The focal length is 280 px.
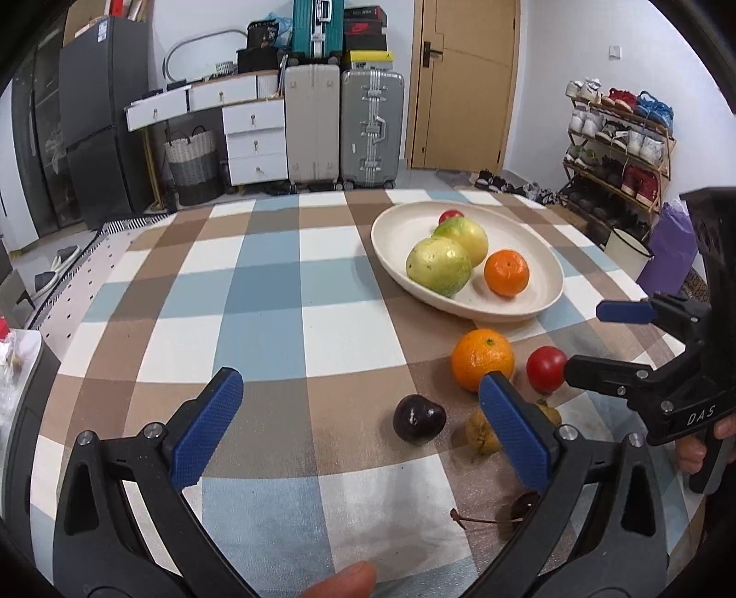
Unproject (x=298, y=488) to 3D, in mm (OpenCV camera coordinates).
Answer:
(-31, 102, 114)

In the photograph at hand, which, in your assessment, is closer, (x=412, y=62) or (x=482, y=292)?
(x=482, y=292)

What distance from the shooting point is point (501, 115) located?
184.8 cm

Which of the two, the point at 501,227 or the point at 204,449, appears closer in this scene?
the point at 204,449

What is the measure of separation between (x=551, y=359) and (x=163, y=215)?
6.123 ft

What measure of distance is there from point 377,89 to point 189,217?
1.349 m

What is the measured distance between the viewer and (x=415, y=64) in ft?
5.023

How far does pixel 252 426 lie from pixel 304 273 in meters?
0.144

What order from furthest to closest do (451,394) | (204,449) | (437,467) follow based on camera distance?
(451,394) → (437,467) → (204,449)

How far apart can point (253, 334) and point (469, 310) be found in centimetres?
15.4

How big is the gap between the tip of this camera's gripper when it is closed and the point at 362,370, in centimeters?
4.8

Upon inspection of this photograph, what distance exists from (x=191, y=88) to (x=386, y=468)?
5.663ft

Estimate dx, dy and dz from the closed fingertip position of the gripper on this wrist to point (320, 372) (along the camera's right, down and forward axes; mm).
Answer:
(-24, 19, 43)

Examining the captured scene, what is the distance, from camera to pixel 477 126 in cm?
190.6

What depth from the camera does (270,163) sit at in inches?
56.66

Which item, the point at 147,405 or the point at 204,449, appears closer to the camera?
the point at 204,449

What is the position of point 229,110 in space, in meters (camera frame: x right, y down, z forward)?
(-0.693, -0.942, 1.171)

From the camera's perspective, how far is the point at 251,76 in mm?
1090

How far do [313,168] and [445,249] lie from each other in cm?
150.2

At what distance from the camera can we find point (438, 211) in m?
0.326

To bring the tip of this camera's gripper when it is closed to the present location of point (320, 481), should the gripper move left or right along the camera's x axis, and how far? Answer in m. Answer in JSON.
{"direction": "left", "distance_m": 0.020}

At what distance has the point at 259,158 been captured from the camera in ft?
4.614

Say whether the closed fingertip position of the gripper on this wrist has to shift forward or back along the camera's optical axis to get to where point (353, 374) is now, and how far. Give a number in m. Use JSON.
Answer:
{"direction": "forward", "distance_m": 0.042}

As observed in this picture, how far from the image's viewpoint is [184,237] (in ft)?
0.991

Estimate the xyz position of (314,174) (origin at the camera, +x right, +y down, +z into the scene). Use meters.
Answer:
(-0.262, -0.657, 1.531)

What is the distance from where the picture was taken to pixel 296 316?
0.210 m

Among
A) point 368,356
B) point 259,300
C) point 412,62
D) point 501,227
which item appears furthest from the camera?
point 412,62
